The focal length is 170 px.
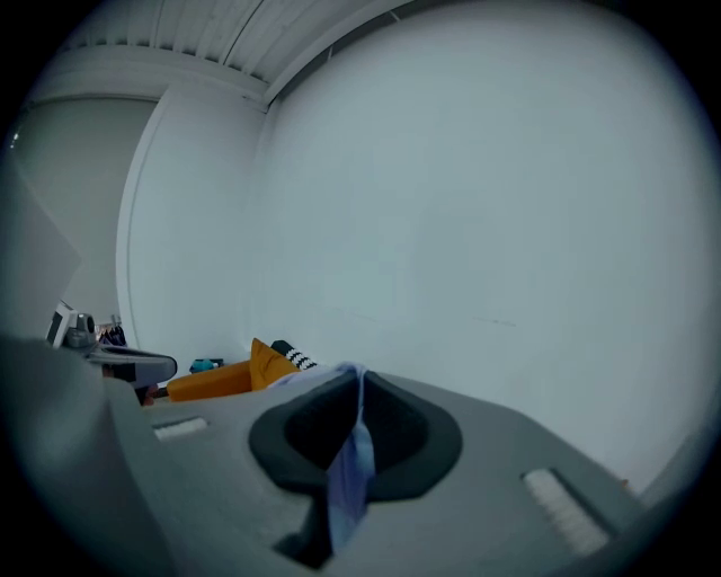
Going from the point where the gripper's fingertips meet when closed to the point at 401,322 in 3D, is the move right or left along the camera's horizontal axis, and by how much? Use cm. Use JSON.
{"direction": "right", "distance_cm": 12.3}

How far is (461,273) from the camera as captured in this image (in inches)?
15.02

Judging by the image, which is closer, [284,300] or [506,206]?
[506,206]

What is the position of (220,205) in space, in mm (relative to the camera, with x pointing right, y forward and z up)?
(-1151, 1059, 660)

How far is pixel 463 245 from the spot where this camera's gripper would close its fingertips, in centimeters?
40.0

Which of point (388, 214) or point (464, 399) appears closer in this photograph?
point (464, 399)

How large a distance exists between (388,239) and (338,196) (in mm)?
298

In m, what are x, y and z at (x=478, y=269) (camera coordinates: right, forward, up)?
(0.274, 0.357, 0.041)

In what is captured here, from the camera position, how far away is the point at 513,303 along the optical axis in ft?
1.02

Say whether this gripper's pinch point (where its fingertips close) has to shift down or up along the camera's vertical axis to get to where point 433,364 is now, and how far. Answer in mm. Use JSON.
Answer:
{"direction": "down", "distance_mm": 164}

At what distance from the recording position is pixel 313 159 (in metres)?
0.71

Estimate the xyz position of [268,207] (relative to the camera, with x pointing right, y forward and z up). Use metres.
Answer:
(-0.632, 1.002, 0.535)

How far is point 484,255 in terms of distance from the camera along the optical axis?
1.131ft

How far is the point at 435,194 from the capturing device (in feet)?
1.32

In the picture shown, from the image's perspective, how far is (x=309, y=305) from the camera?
76.6 cm

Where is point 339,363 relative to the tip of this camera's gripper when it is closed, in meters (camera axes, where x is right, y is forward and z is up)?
(-0.087, 0.557, -0.262)

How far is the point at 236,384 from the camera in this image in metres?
0.73

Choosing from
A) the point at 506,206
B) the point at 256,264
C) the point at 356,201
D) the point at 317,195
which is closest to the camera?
the point at 506,206

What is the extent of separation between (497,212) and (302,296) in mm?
803

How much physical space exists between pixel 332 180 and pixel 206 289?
1.28 metres

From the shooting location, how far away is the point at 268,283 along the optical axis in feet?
3.31

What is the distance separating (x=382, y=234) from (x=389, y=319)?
26.3 centimetres

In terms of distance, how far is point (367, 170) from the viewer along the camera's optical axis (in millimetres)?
530

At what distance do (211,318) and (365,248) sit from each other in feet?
4.66

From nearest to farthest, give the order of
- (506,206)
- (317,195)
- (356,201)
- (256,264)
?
(506,206) → (356,201) → (317,195) → (256,264)

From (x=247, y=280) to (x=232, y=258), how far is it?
24.2 cm

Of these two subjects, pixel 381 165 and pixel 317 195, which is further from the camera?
pixel 317 195
